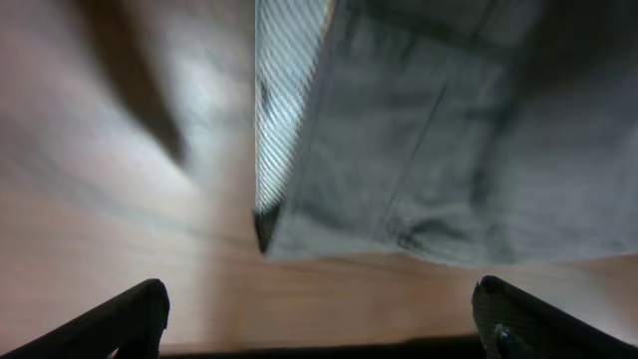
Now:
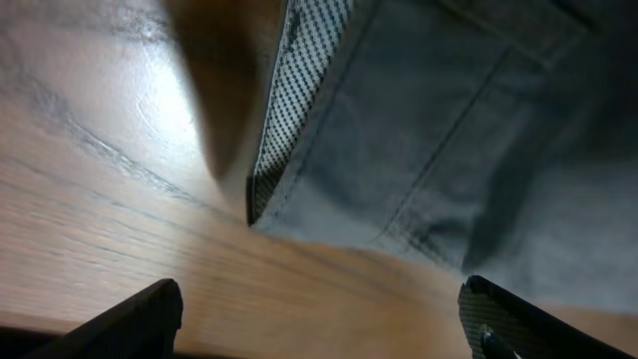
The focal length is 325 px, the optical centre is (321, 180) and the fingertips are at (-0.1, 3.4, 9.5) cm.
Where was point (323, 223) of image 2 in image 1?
[323, 243]
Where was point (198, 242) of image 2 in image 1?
[222, 267]
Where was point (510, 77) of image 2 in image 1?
[455, 103]
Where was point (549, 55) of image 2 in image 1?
[485, 79]
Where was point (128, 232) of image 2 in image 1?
[157, 269]
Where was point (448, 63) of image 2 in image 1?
[402, 102]
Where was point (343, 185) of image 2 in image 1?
[332, 212]
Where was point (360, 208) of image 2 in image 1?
[349, 227]
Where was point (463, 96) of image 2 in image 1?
[416, 126]
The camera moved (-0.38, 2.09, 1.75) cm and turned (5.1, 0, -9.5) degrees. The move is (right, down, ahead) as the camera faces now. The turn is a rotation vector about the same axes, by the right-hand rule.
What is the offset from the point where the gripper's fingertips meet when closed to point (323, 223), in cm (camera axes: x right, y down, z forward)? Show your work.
Match in image 1: (323, 243)
Lens distortion: small
Without the rotation = (323, 243) rotated by (-5.1, 0, 9.5) degrees = (310, 273)
Shift in y = 273 - 223 = 50 px
Pixels from centre = 273 - 180 = 93 px
Depth = (focal length * move down - pixels from centre * move ahead) / shift = (325 * 2.09 - 93 * 1.75) / 50 = (679.25 - 162.75) / 50 = 516.5 / 50 = 10.3 cm
Right of the camera = (x - centre x) * depth / focal length = (323 - 321) * 10.3 / 325 = 0.1 cm
Down from the camera = (y - centre y) * depth / focal length = (223 - 180) * 10.3 / 325 = 1.4 cm
From the fingertips = (right, down, depth) - fingertips = (0.1, 1.4, 10.3) - (-0.1, 3.4, 9.5) = (0.2, -2.0, 0.8) cm
Is that point where the fingertips would close? no
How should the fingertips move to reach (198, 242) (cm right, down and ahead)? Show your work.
Match in image 1: (222, 267)
Lens distortion: small
Without the rotation = (222, 267) rotated by (-5.1, 0, 9.5) degrees = (204, 280)
Shift in y = 280 - 242 = 38 px
Pixels from centre = 280 - 180 = 100 px
Depth = (focal length * move down - pixels from centre * move ahead) / shift = (325 * 2.09 - 100 * 1.75) / 38 = (679.25 - 175) / 38 = 504.25 / 38 = 13.3 cm
Right of the camera = (x - centre x) * depth / focal length = (198 - 321) * 13.3 / 325 = -5.0 cm
Down from the camera = (y - centre y) * depth / focal length = (242 - 180) * 13.3 / 325 = 2.5 cm
From the fingertips = (right, down, depth) - fingertips = (-5.0, 2.5, 13.3) - (-0.1, 3.4, 9.5) = (-4.9, -0.9, 3.8) cm
Is that point where the fingertips would close? no
